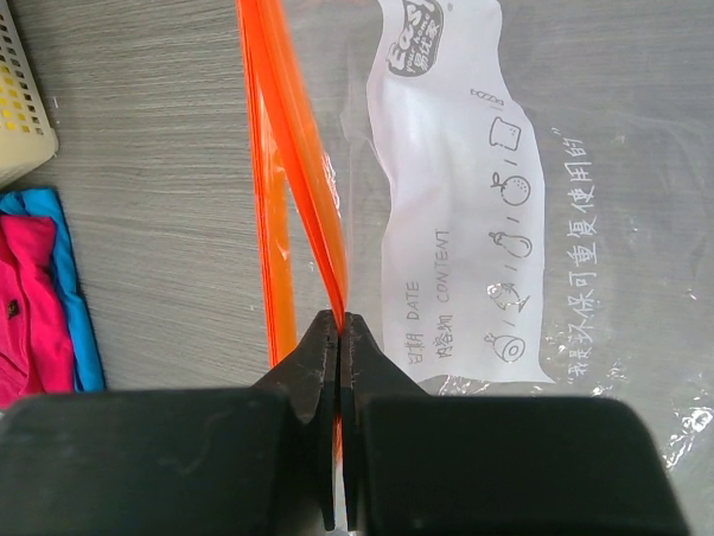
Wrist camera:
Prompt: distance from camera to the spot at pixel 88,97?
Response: 16.0 inches

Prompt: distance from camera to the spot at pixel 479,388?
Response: 11.9 inches

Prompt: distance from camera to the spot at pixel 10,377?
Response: 19.2 inches

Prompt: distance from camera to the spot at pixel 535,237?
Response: 10.7 inches

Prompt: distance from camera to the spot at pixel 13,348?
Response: 18.2 inches

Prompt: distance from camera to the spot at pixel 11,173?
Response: 16.3 inches

